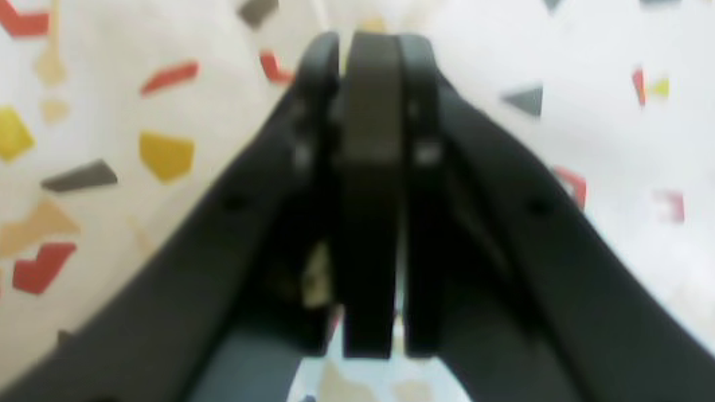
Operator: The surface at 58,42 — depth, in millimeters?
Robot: The depth is 168 millimeters.
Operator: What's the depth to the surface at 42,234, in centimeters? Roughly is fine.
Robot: Roughly 17 centimeters.
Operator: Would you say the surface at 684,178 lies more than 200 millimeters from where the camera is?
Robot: no
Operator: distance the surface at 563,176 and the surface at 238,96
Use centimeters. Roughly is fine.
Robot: Somewhere around 8 centimeters.
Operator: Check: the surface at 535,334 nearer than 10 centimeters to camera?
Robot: yes
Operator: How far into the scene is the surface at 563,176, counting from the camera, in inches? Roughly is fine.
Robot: Approximately 7 inches.
